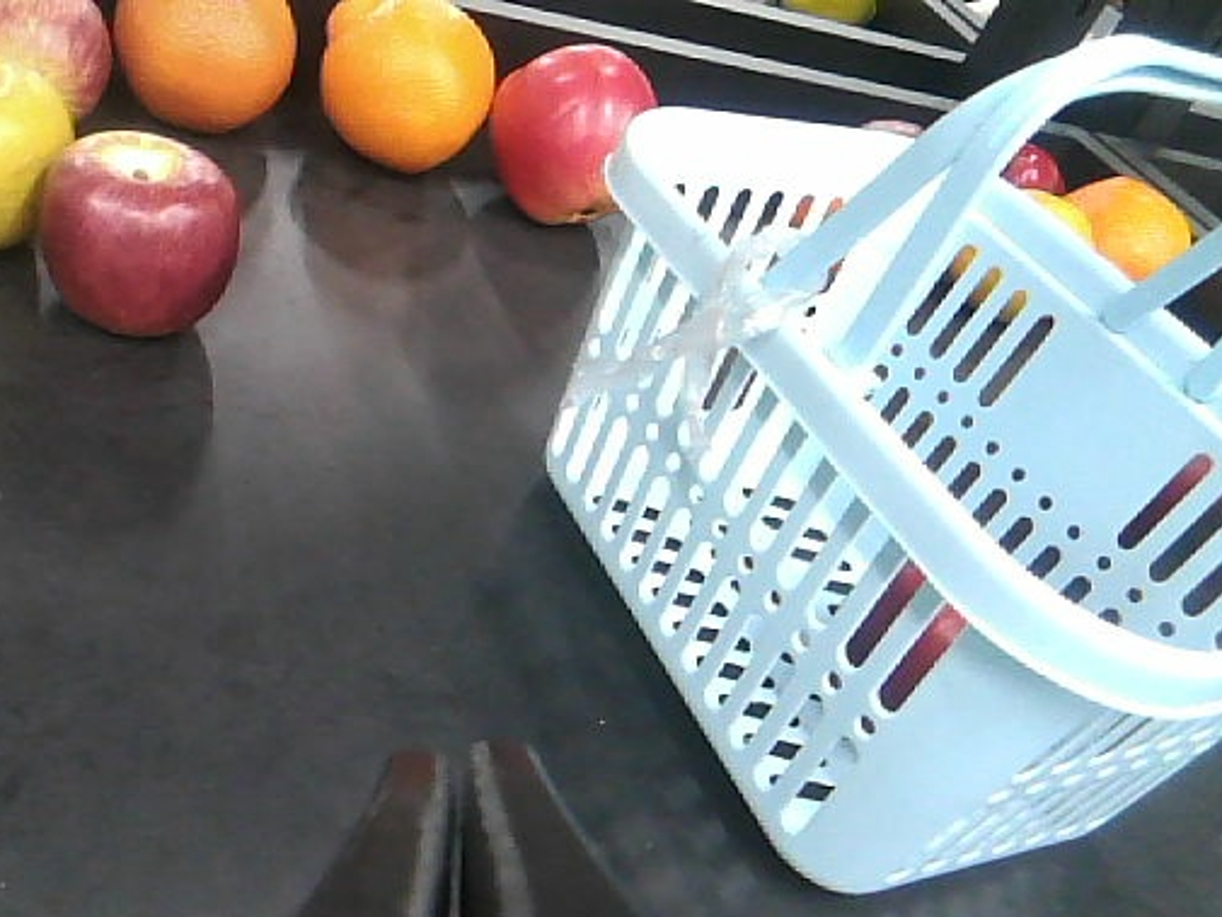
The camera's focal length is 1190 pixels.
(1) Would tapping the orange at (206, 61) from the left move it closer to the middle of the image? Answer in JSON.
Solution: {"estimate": "yes"}
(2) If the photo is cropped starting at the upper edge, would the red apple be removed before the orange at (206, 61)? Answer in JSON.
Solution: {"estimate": "no"}
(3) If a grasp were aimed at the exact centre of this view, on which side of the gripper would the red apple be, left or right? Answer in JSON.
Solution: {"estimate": "left"}
